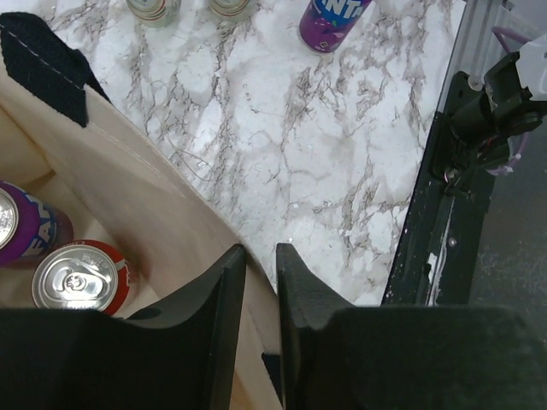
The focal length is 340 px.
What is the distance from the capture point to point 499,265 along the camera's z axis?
492mm

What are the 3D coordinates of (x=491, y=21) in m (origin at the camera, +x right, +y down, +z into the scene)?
(0.387, -0.339, 0.598)

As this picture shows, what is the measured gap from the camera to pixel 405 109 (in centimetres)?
50.1

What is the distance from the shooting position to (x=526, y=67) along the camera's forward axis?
374 millimetres

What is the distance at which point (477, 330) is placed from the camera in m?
0.032

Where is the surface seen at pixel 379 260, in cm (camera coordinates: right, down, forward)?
(13.4, 6.6, 43.7)

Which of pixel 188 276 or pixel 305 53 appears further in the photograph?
pixel 305 53

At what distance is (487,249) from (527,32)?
429 mm

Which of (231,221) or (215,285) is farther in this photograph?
(231,221)

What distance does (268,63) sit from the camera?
449 millimetres

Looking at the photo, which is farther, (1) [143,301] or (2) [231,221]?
(2) [231,221]

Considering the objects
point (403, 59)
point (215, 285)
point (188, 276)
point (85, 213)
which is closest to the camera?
point (215, 285)

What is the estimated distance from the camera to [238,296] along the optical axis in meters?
0.115

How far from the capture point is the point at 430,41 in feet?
1.793

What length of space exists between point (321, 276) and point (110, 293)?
0.246m

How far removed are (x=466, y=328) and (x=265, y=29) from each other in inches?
19.68

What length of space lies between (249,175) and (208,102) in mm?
103

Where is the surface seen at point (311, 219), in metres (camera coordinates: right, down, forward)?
(0.044, 0.013, 0.421)

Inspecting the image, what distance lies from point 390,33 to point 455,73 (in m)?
0.128

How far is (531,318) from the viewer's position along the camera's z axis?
489mm

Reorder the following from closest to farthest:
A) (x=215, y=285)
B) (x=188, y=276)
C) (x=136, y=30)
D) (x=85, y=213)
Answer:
(x=215, y=285) → (x=188, y=276) → (x=85, y=213) → (x=136, y=30)

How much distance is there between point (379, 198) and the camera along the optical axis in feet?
1.497

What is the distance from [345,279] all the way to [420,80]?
13.30 inches
